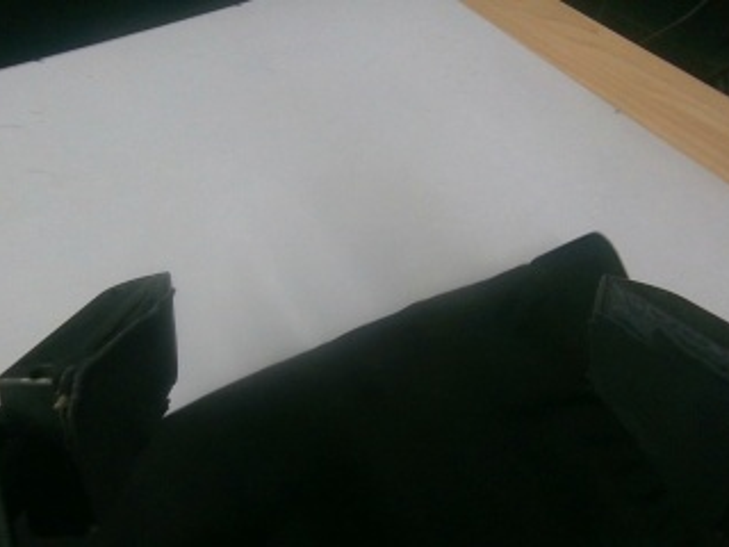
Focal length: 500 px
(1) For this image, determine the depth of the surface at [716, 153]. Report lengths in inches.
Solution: 10.9 in.
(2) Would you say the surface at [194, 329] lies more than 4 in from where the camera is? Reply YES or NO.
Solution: YES.
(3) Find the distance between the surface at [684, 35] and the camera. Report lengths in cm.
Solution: 116.6 cm.
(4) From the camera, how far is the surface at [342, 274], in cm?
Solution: 19.2 cm.
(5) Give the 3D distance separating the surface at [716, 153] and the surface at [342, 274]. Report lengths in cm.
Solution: 22.4 cm.
